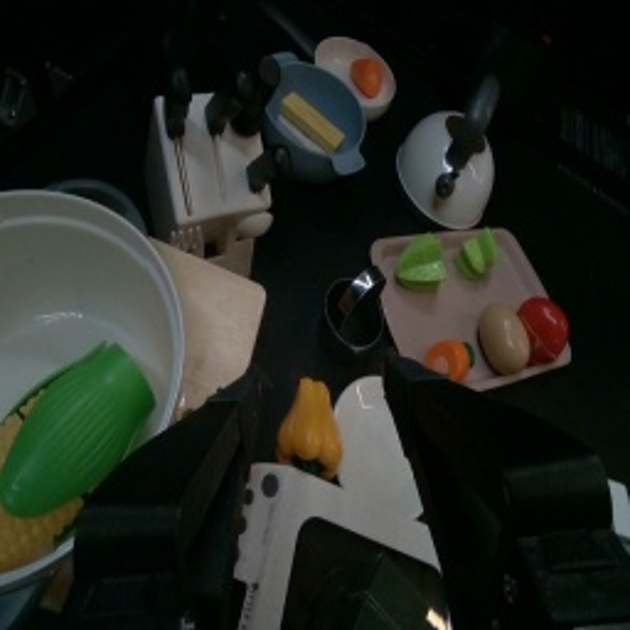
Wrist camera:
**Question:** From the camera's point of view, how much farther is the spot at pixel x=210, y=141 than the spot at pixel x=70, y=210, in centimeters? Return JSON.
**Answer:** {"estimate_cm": 10.1}

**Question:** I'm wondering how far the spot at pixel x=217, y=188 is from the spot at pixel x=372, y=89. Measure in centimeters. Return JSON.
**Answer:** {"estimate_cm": 35.8}

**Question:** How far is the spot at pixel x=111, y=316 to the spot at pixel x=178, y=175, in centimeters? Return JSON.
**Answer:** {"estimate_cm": 10.6}

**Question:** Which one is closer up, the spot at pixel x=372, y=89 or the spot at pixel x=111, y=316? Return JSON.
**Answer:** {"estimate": "spot at pixel x=111, y=316"}

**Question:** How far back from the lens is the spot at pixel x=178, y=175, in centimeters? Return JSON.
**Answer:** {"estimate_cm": 32.1}

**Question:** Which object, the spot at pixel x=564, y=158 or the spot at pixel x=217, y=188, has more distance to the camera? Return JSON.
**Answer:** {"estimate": "spot at pixel x=564, y=158"}

